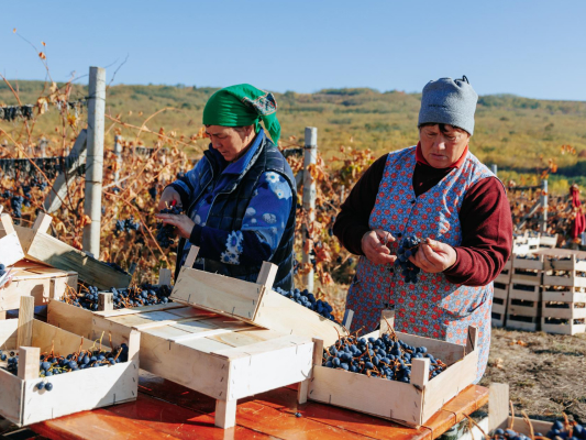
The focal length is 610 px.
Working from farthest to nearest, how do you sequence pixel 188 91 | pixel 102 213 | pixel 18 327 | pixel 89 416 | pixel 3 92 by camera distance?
pixel 188 91
pixel 3 92
pixel 102 213
pixel 18 327
pixel 89 416

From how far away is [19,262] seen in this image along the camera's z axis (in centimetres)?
291

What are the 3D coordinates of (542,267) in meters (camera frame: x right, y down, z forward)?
(3.02, 0.58, 7.51)

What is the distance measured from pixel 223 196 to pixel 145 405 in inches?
44.7

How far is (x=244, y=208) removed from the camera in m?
2.74

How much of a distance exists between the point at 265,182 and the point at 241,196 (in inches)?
5.7

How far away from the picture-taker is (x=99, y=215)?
4199mm

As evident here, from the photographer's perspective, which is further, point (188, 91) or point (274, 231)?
point (188, 91)

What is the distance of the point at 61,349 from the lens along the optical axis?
2174 mm

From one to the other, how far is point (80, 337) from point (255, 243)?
0.85 metres

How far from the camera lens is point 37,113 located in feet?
15.9

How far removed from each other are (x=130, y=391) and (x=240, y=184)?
3.73 feet

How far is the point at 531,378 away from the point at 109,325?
479cm

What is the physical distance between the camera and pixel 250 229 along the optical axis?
262 centimetres

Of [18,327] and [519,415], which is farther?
[519,415]

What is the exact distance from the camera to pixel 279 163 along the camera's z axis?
280 cm

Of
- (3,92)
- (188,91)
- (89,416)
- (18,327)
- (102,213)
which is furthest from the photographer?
(188,91)

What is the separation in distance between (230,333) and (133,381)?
34cm

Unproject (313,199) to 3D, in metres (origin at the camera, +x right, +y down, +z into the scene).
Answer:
(0.20, -0.20, 5.99)

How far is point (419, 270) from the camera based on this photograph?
2444 millimetres

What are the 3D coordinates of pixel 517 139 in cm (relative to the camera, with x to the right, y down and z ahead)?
(1847, -666, 5097)

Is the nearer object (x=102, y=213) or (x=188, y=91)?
(x=102, y=213)

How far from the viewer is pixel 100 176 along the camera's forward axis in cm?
412
